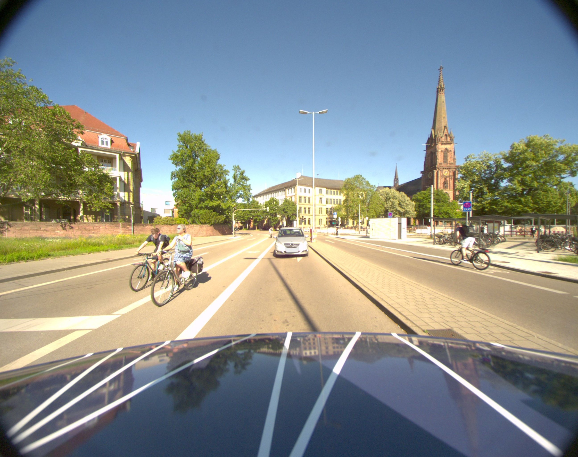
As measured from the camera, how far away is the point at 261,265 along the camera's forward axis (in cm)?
929

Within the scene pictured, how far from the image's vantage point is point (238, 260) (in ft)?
35.6

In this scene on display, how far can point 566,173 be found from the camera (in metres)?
38.6

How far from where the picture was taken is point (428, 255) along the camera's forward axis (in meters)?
12.2

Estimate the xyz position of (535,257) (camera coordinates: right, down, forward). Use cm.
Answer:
(1439, 158, 1191)

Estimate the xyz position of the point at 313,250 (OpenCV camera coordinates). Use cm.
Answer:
(157, 130, 1342)

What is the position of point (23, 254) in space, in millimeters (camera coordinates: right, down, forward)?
(-13280, 1200, 10130)

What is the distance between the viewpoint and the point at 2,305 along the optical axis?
16.1ft

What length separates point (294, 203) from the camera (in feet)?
254

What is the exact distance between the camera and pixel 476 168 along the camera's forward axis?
172 feet

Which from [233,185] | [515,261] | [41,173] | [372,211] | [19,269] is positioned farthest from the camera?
[372,211]

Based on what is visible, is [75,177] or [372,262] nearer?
[372,262]

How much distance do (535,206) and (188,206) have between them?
3126 inches

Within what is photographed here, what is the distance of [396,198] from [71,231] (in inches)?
3312

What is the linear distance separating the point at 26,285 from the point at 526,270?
17.6 metres

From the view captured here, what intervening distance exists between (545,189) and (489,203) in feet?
26.7

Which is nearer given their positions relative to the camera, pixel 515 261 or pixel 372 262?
pixel 372 262

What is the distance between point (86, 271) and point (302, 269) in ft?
30.9

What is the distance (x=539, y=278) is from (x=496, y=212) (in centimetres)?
5799

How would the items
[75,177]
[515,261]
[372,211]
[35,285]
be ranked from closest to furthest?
[35,285]
[515,261]
[75,177]
[372,211]

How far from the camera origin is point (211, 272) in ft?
26.5

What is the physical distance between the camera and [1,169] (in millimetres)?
20052

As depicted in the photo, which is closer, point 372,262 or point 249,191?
point 372,262
